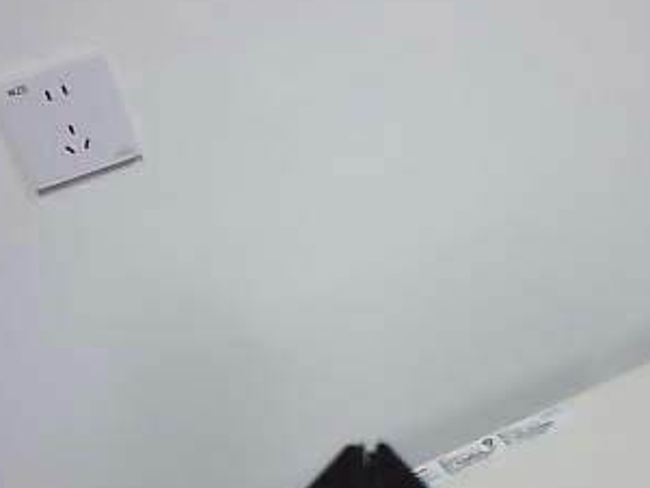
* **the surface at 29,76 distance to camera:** 0.729 metres.
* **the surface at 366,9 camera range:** 0.792 metres.
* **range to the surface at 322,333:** 0.884 metres.
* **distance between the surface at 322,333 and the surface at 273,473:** 0.149 metres.
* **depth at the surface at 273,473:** 0.921 metres.
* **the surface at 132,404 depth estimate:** 0.847 metres.
